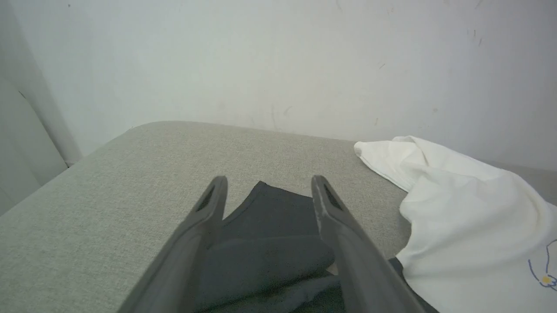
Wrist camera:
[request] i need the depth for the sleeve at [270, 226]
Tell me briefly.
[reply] Close to 0.220 m.
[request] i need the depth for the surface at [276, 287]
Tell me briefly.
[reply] Close to 0.170 m.
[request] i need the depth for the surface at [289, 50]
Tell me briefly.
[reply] Close to 0.491 m.
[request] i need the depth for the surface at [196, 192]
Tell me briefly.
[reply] Close to 0.260 m.
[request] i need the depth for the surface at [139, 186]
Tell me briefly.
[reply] Close to 0.269 m.
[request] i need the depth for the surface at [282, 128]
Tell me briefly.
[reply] Close to 0.602 m.
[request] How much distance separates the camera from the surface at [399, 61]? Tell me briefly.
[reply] 0.465 m or so.
